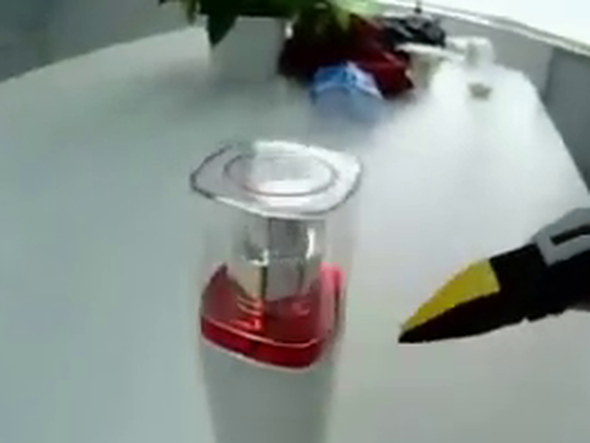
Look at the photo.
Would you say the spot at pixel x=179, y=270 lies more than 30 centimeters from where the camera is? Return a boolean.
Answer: True
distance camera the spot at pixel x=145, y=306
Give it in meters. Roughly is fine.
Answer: 0.32 meters
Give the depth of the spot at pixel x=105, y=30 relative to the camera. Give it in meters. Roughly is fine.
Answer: 2.43 meters
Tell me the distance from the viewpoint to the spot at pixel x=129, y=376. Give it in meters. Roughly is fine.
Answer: 0.26 meters
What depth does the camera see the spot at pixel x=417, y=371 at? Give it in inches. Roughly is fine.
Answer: 11 inches
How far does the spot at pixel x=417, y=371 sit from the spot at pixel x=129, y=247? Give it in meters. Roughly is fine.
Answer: 0.24 meters
